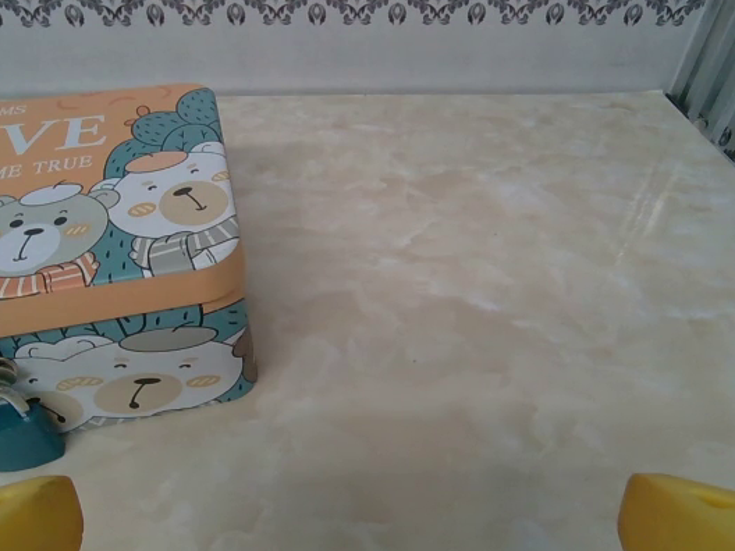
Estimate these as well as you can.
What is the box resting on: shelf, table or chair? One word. Table
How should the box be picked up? Grip its sides, keeping it level.
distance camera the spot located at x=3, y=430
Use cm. 17.1
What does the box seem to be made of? It seems to be made of thin printed metal, like a tin.
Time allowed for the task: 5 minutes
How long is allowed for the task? The task is allowed 5 minutes.
